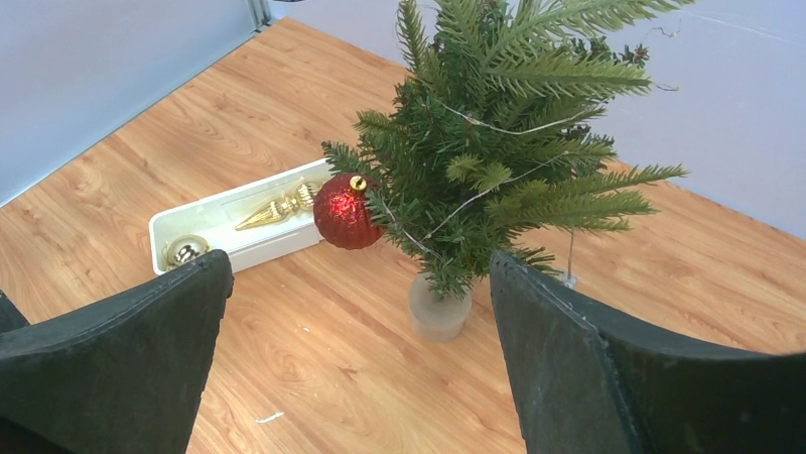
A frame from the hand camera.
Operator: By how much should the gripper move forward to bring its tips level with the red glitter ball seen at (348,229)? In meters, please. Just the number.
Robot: 0.103
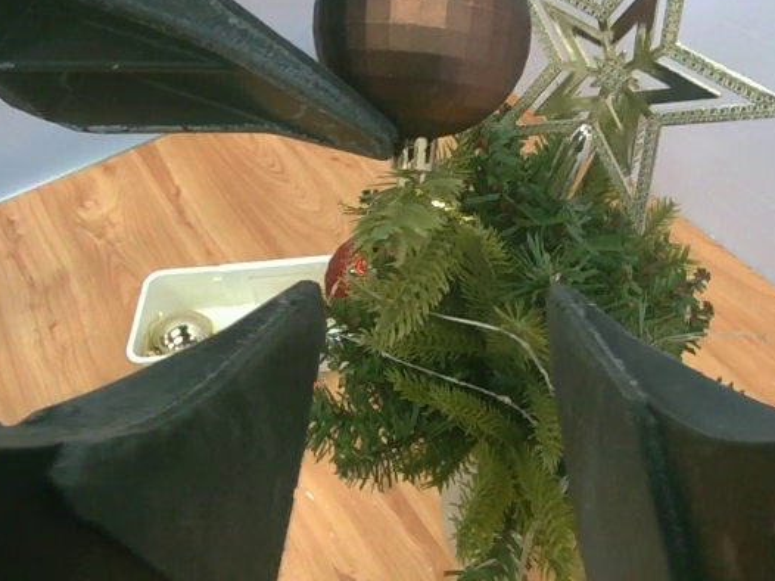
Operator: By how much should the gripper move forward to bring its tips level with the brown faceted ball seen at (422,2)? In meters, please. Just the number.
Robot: 0.029
